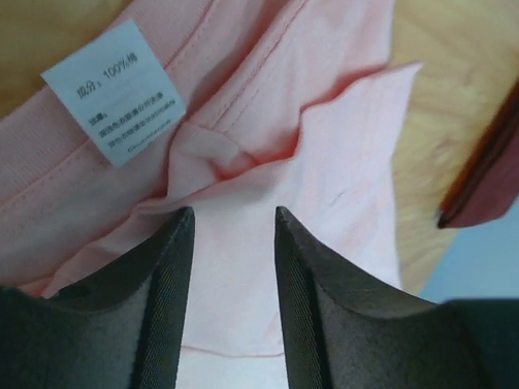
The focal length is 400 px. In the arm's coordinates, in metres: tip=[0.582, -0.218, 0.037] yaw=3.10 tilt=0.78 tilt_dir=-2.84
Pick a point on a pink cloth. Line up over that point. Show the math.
Pink cloth: at (264, 17)
Where the gripper would land: (218, 203)
Error right in the image: about 0.026 m
Error up in the image: about 0.064 m
Image right, in the arm's axes = (cos(yaw), sin(yaw)) = (cos(3.10), sin(3.10)) = (-0.999, 0.042)
Image up, in the arm's axes = (-sin(yaw), cos(yaw)) = (-0.042, -0.999)
Move = error right * image right + error up * image up = 0.026 * (-0.999, 0.042) + 0.064 * (-0.042, -0.999) = (-0.029, -0.063) m
Goal = tip + move = (0.582, -0.218) + (-0.029, -0.063) = (0.553, -0.281) m
Distance to move = sqrt((-0.029)^2 + (-0.063)^2) = 0.069 m
Already lined up (within 0.02 m)? 0.069 >= 0.02, so no
